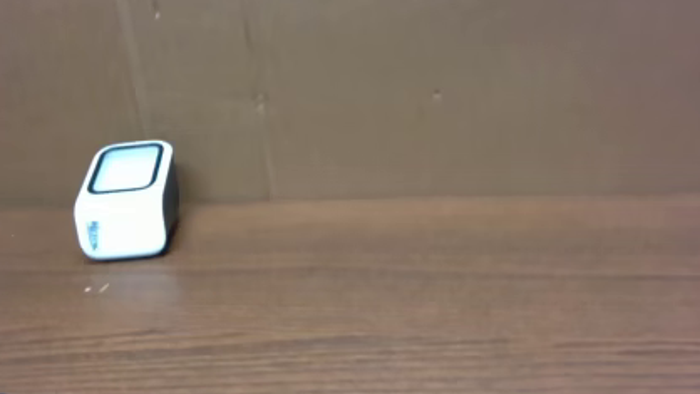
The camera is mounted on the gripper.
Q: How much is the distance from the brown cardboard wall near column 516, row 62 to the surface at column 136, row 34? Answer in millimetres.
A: 404 mm
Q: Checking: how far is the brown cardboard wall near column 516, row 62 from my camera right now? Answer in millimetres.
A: 564 mm
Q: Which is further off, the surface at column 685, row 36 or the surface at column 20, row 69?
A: the surface at column 20, row 69
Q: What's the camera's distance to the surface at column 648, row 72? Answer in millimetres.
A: 556 mm
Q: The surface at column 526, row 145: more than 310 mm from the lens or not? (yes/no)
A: yes
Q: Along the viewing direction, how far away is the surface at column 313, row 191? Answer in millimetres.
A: 643 mm
